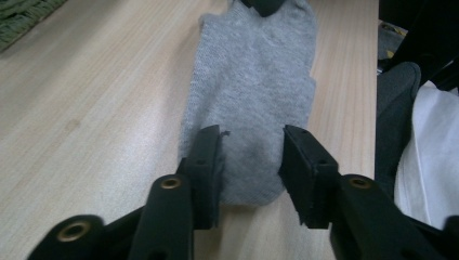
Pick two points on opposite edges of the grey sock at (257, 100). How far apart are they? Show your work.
True size ≈ 6.2 cm
Opposite edges: (189, 87), (310, 110)
Size in the image = √((310 - 189)² + (110 - 87)²) = 123 px
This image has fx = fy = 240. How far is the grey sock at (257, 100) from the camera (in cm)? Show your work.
Depth = focal length × true size / size in the image = 240 × 6.2 / 123 = 12.1 cm
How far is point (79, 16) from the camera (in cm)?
13.5
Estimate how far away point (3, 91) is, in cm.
10.7
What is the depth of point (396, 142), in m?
0.21
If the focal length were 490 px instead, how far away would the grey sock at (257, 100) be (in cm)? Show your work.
Depth = focal length × true size / size in the image = 490 × 6.2 / 123 = 24.7 cm
